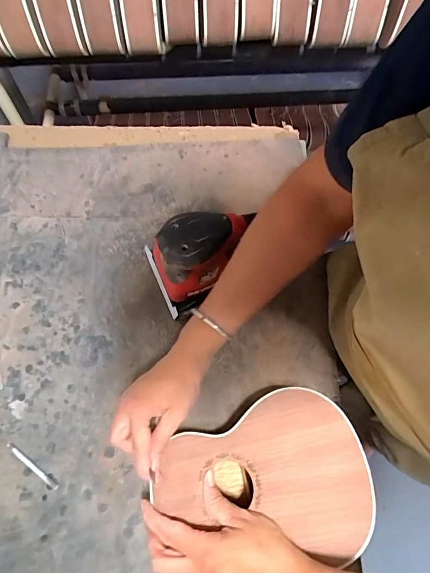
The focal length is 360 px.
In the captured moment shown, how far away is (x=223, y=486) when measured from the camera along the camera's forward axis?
446 millimetres

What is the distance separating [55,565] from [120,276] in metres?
0.368

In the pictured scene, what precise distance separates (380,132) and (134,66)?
0.983m

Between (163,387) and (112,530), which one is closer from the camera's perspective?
(163,387)

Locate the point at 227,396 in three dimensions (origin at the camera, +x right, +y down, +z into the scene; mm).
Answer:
(17, 153, 496)

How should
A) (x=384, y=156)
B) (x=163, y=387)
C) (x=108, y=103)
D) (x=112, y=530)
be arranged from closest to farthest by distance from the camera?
1. (x=384, y=156)
2. (x=163, y=387)
3. (x=112, y=530)
4. (x=108, y=103)

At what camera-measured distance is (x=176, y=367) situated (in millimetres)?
392

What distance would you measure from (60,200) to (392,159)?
54.0cm

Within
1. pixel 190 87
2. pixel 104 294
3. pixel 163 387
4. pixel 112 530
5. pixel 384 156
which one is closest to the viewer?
pixel 384 156

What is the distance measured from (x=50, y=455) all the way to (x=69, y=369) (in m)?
0.108

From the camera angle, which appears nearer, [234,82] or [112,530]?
[112,530]

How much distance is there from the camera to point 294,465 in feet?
1.299

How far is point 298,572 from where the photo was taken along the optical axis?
12.61 inches

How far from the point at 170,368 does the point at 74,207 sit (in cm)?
35.9

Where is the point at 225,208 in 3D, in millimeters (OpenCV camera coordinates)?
(19, -137, 628)

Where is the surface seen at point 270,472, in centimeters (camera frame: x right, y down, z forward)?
(6.1, 20.5, 39.4)

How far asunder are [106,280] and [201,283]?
16.0 cm

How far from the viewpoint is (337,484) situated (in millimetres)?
389

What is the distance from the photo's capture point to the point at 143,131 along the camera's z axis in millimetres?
677

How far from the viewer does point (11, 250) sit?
0.564m

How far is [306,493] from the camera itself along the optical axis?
385 mm

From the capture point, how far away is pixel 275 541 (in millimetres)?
342

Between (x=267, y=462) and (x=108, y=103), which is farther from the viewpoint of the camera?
(x=108, y=103)
